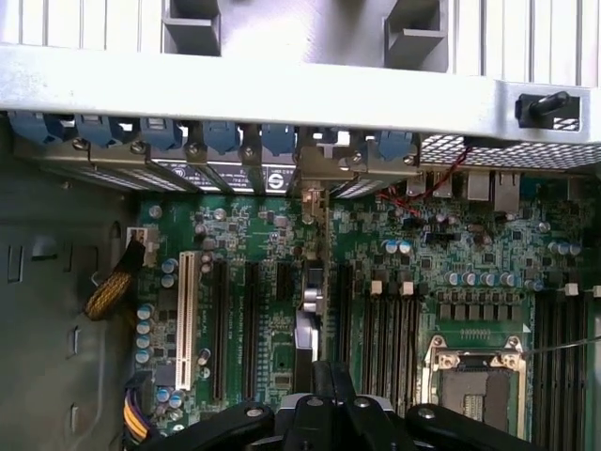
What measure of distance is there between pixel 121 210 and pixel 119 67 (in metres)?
0.158

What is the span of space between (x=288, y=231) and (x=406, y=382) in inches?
5.15

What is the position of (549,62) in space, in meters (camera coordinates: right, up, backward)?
(0.197, 0.132, -0.288)

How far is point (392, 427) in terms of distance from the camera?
0.092 m

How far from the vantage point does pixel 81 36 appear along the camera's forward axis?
260mm

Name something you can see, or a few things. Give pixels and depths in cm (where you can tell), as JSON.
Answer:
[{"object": "black memory strips", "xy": [385, 330], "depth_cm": 24.9}, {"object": "gpu", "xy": [312, 304]}, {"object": "CPU socket", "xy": [474, 380], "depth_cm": 25.5}]

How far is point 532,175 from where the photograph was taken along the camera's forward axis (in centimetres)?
24.0

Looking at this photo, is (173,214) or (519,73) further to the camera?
(519,73)

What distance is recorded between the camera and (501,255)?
0.854 feet

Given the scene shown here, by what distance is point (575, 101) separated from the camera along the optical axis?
10.4 cm

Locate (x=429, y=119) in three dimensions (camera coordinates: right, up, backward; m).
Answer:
(0.035, 0.030, -0.100)

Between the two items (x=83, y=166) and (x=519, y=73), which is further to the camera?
(x=519, y=73)

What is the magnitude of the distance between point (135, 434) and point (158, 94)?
0.192m

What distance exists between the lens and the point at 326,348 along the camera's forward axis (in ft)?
0.812

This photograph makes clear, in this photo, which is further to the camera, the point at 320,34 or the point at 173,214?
the point at 320,34

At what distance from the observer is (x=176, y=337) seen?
0.791ft

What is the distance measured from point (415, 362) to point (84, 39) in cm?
32.3

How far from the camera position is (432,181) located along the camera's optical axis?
24.2 centimetres
